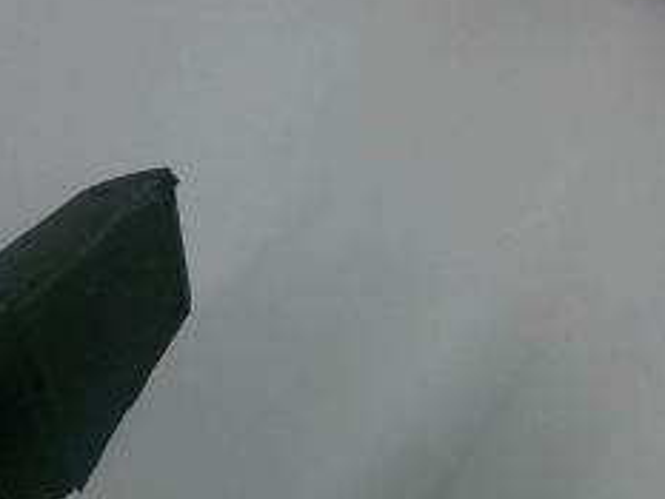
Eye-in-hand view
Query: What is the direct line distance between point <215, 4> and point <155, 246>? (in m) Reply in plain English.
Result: Point <215, 4> and point <155, 246> sit about 0.235 m from each other.
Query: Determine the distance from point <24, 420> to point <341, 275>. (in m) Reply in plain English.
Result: The estimated distance from point <341, 275> to point <24, 420> is 0.143 m.
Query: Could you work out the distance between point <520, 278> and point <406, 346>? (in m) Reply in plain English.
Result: The estimated distance from point <406, 346> to point <520, 278> is 0.046 m.
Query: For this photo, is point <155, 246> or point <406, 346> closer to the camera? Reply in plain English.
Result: Out of point <155, 246> and point <406, 346>, closest to the camera is point <155, 246>.
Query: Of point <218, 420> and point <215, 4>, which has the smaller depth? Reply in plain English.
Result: Of point <218, 420> and point <215, 4>, nearest the camera position is point <218, 420>.
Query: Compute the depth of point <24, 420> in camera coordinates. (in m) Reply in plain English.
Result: The camera's distance to point <24, 420> comes out to 0.068 m.
